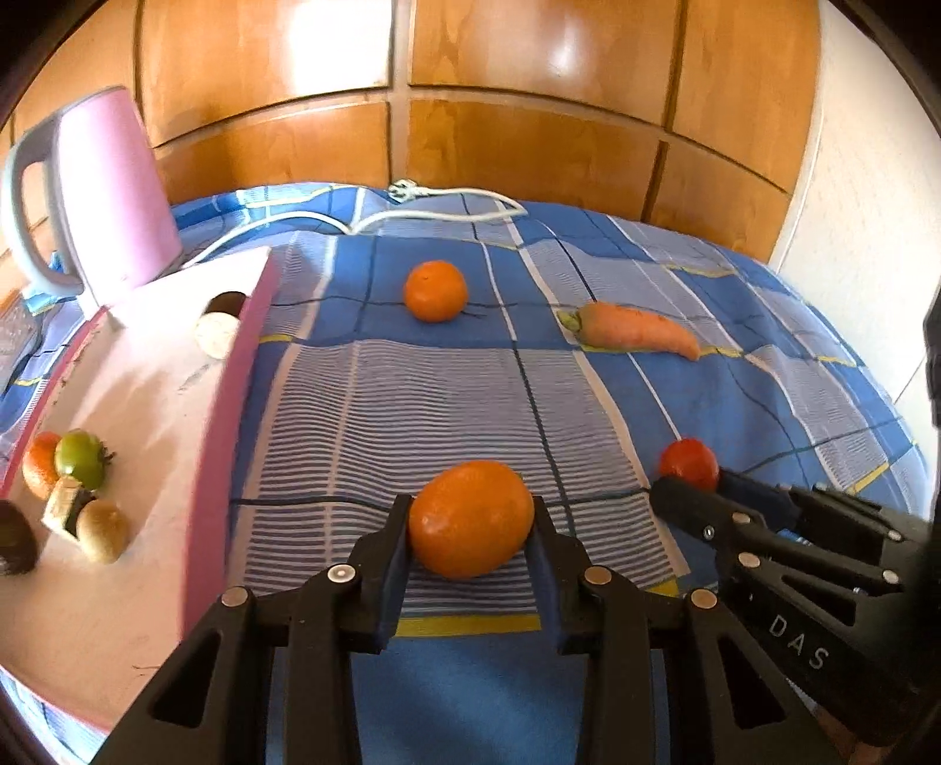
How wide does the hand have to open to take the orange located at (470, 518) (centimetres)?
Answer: That'd be about 3.9 centimetres.
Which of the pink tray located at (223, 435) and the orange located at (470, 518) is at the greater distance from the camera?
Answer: My answer is the pink tray.
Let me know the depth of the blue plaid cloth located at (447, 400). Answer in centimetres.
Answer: The blue plaid cloth located at (447, 400) sits about 17.6 centimetres away.
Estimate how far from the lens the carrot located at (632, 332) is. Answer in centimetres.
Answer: Looks like 20.7 centimetres.
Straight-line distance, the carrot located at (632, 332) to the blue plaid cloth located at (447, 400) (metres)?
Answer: They're about 0.126 metres apart.
